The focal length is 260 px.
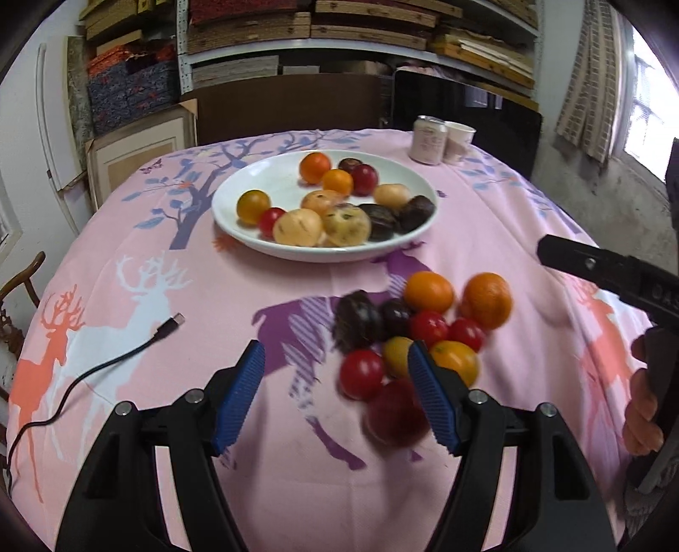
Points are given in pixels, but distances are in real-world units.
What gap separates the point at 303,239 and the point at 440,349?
0.131 meters

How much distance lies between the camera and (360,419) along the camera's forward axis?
5.64 inches

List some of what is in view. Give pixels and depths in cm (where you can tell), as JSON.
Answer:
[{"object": "paper cup", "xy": [458, 136], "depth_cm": 41.0}, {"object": "red fruit", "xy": [394, 414], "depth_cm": 11.8}, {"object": "black USB cable", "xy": [106, 364]}, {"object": "white plate", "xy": [238, 187], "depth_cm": 29.9}, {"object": "drink can", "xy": [427, 139], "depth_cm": 40.8}]

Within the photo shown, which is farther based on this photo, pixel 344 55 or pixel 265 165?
pixel 344 55

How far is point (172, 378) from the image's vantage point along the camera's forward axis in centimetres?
15.0

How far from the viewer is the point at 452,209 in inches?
12.78

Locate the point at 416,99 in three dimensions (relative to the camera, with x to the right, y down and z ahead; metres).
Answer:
(0.351, -0.787, 0.895)

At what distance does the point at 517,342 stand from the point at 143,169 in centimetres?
71.5

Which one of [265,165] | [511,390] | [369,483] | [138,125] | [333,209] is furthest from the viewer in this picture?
[138,125]

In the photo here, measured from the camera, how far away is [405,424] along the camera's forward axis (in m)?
0.113

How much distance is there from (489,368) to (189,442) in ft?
0.636

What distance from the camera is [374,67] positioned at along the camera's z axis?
913 mm

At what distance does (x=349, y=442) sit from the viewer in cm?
13.3

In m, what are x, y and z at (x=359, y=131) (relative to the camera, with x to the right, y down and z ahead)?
(0.057, -0.358, 0.556)

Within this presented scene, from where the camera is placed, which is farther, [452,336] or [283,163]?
[283,163]

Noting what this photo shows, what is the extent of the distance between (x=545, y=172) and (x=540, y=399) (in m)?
1.660

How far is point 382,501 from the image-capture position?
106mm

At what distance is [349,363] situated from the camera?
147mm
